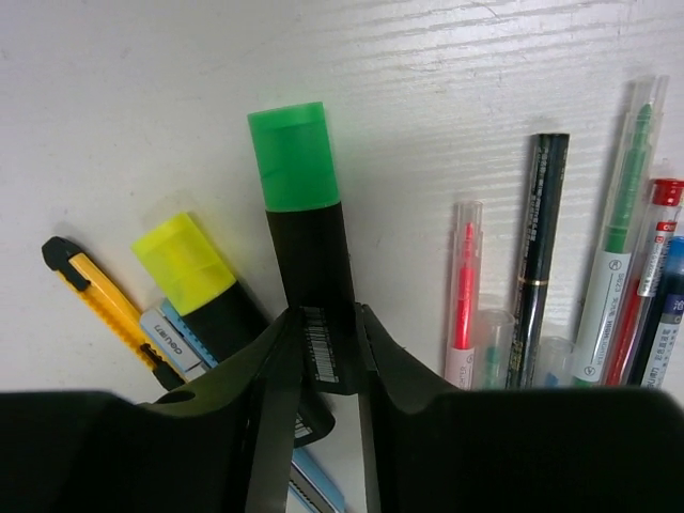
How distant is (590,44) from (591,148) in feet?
0.10

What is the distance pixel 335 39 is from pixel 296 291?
8.3cm

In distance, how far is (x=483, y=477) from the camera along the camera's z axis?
0.03m

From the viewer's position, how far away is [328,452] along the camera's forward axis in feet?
0.62

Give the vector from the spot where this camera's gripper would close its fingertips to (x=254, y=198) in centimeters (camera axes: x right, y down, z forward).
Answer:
(-2.8, -4.2, 0.6)

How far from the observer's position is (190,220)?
15.7 cm

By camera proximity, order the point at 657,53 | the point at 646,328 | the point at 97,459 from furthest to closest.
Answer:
the point at 646,328 > the point at 657,53 > the point at 97,459

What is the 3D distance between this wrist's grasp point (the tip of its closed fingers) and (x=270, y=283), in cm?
3.0

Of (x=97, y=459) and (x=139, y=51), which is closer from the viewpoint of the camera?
(x=97, y=459)

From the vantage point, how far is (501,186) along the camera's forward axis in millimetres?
142

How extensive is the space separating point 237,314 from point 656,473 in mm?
143

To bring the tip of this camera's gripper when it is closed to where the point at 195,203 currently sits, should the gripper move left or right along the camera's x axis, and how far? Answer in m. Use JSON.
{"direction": "left", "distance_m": 0.051}

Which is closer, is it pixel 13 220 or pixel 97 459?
pixel 97 459

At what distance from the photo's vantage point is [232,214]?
158 mm

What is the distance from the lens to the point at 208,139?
15.0 centimetres

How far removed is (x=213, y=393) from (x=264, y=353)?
0.081ft

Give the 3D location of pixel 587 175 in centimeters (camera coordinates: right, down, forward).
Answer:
(8.0, -2.8, 13.7)

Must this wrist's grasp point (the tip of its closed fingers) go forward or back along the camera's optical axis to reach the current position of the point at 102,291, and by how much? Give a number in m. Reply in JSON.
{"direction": "forward", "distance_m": 0.023}

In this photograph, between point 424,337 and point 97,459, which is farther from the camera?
point 424,337

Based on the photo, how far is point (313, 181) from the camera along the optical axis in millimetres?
130

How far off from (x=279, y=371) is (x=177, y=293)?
0.241 ft

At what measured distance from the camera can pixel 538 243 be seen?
0.14 m

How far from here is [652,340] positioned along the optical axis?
0.476 feet

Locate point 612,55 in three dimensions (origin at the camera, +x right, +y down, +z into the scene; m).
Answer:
(0.081, -0.062, 0.126)

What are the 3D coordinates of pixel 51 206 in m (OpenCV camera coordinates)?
(-0.117, -0.021, 0.168)

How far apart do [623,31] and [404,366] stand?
11.9 cm

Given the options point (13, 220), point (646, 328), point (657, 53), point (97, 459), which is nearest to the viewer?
point (97, 459)
